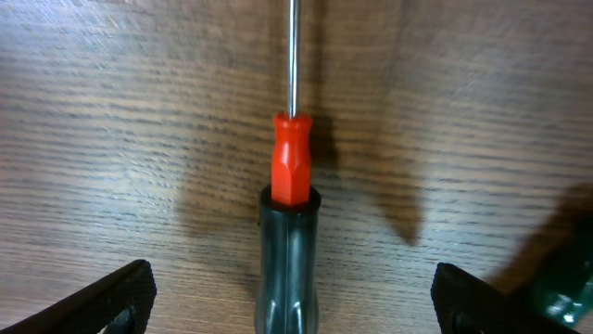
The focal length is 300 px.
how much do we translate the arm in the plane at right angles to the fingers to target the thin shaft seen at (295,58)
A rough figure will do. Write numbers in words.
right by zero centimetres, then up by six centimetres
